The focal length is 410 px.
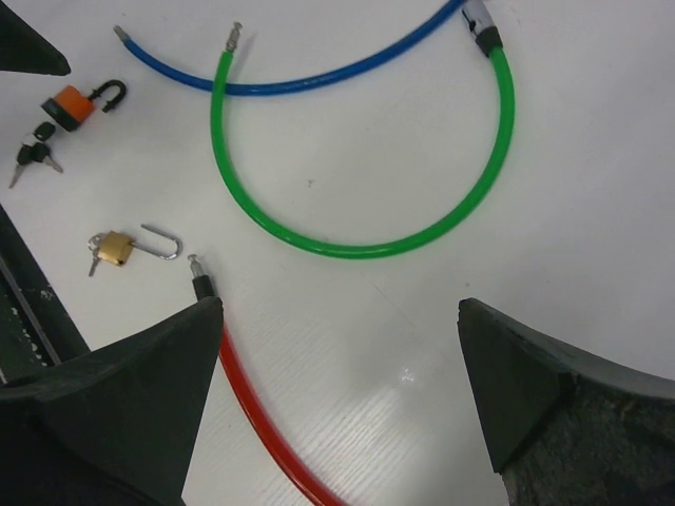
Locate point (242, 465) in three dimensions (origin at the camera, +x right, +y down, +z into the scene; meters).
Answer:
(-0.082, 0.171, 0.337)

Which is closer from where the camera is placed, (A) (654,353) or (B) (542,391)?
(B) (542,391)

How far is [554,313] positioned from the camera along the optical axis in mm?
320

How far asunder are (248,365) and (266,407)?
0.128ft

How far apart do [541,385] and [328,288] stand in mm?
280

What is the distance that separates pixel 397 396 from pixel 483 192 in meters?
0.184

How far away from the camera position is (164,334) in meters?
0.105

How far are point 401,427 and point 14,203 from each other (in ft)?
1.590

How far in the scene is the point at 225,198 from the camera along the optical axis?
40.8 centimetres

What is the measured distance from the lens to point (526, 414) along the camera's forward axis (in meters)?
0.095

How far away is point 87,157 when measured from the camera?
1.512 feet

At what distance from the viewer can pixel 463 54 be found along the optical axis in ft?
1.309

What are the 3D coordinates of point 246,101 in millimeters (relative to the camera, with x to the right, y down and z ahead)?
(-101, -166, 436)

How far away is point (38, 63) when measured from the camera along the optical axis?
0.905ft

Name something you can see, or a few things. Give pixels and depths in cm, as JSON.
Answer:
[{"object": "orange-and-black lock", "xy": [66, 109], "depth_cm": 45.9}]

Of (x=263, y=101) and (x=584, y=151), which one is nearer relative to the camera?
(x=584, y=151)

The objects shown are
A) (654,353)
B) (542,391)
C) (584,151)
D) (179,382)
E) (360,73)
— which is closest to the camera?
(542,391)

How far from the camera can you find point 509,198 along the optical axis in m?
0.351
